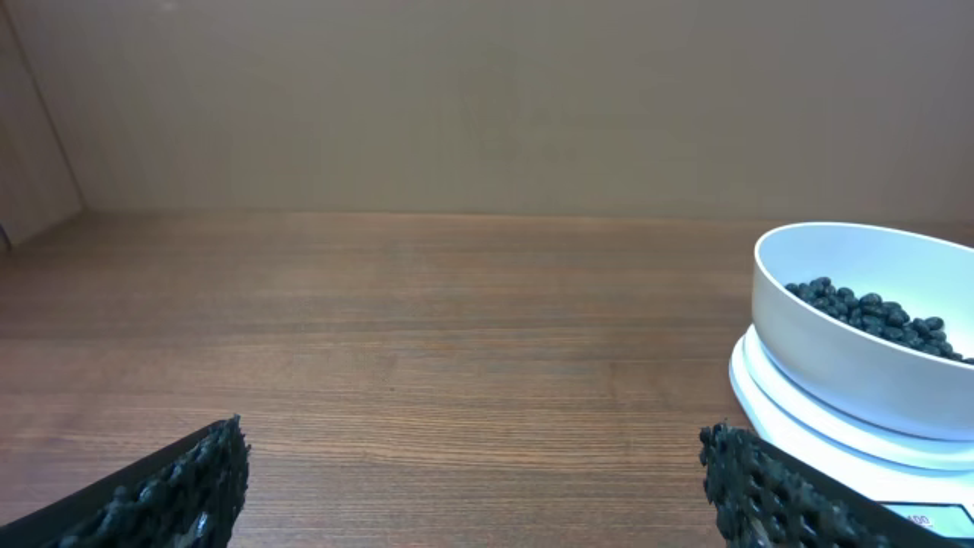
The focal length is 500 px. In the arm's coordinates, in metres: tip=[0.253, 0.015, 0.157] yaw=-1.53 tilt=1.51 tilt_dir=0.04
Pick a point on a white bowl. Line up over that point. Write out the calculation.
White bowl: at (898, 387)
Spot straight below the gripper: below the picture
Offset right in the picture ≈ 0.200 m
Offset up in the picture ≈ 0.115 m
Picture right, in the arm's axes = (cos(yaw), sin(yaw)) = (cos(-1.53), sin(-1.53)) = (0.041, -0.999)
Picture up, in the arm's axes = (-sin(yaw), cos(yaw)) = (0.999, 0.041)
Move = offset right * picture right + offset up * picture up = 0.200 * (0.041, -0.999) + 0.115 * (0.999, 0.041) = (0.123, -0.195) m
Target = tip + move = (0.253, 0.015) + (0.123, -0.195) = (0.376, -0.180) m
Length of the move = sqrt(0.123^2 + (-0.195)^2) = 0.231 m
Lined up to begin with (within 0.02 m)? 0.231 >= 0.02, so no
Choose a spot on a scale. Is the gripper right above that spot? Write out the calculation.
Scale: at (907, 471)
Spot straight below the gripper: below the picture
Offset right in the picture ≈ 0.225 m
Offset up in the picture ≈ 0.111 m
Picture right, in the arm's axes = (cos(yaw), sin(yaw)) = (cos(-1.53), sin(-1.53)) = (0.041, -0.999)
Picture up, in the arm's axes = (-sin(yaw), cos(yaw)) = (0.999, 0.041)
Move = offset right * picture right + offset up * picture up = 0.225 * (0.041, -0.999) + 0.111 * (0.999, 0.041) = (0.120, -0.220) m
Target = tip + move = (0.253, 0.015) + (0.120, -0.220) = (0.373, -0.205) m
Length of the move = sqrt(0.120^2 + (-0.220)^2) = 0.251 m
Lined up (within 0.02 m)? 0.251 >= 0.02, so no
